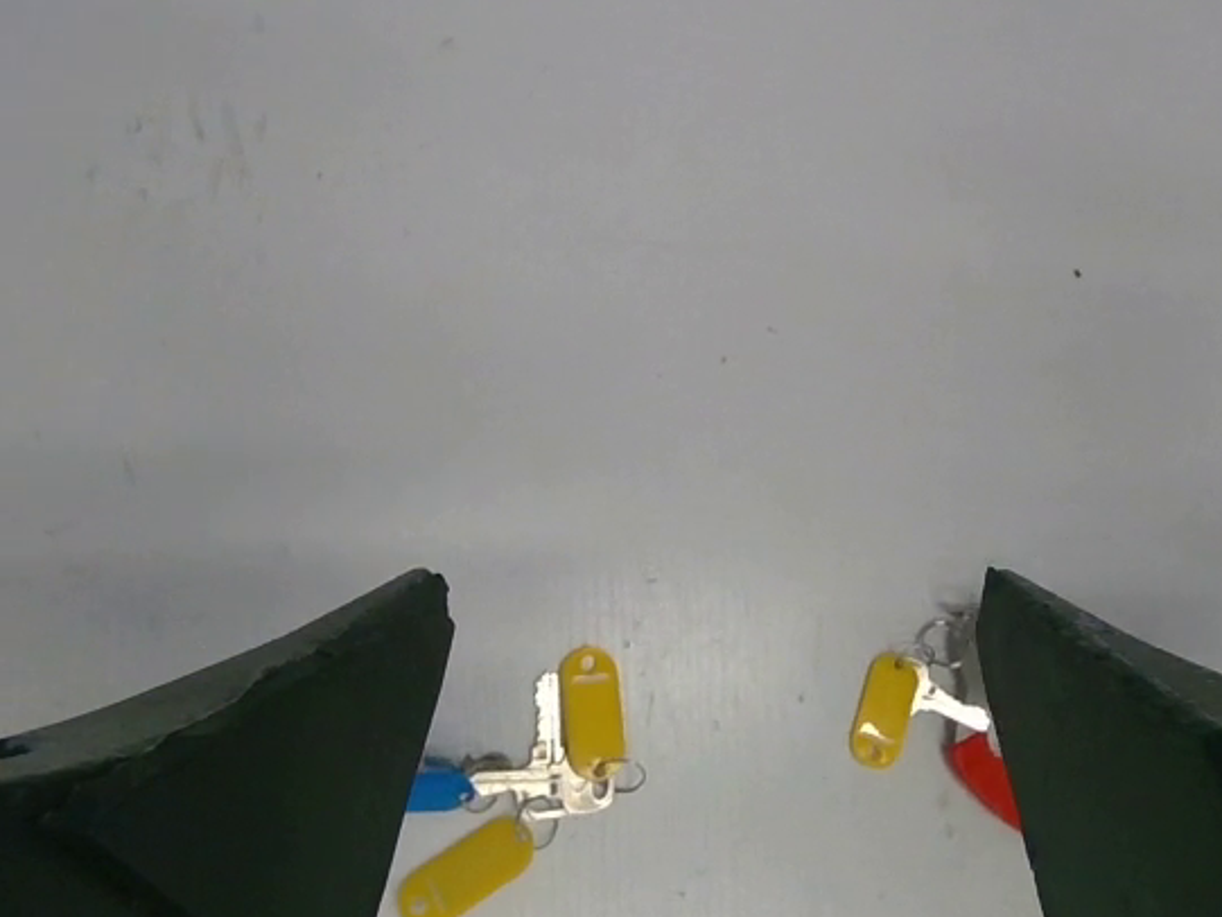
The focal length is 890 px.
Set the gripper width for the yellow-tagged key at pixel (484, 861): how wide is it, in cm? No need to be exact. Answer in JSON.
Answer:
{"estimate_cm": 2}
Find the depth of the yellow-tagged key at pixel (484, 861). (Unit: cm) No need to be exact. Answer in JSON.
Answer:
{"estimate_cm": 31}
